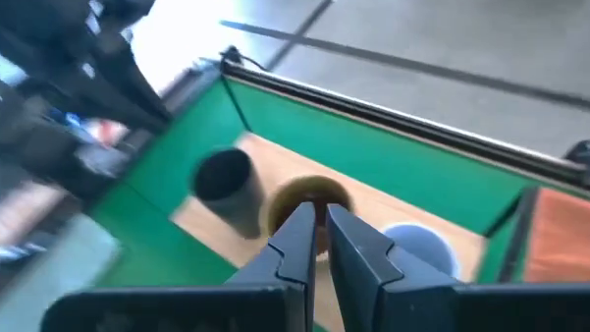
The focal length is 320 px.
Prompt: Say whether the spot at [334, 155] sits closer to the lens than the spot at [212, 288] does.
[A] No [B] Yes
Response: [A] No

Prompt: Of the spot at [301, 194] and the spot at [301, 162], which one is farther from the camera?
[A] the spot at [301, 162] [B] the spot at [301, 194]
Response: [A] the spot at [301, 162]

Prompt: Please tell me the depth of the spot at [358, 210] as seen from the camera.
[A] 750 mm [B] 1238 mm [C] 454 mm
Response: [C] 454 mm

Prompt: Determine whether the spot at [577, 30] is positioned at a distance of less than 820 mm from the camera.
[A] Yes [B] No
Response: [B] No

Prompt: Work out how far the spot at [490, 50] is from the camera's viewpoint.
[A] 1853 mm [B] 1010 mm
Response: [A] 1853 mm

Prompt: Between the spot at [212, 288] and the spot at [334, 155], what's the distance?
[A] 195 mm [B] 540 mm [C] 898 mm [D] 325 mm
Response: [B] 540 mm

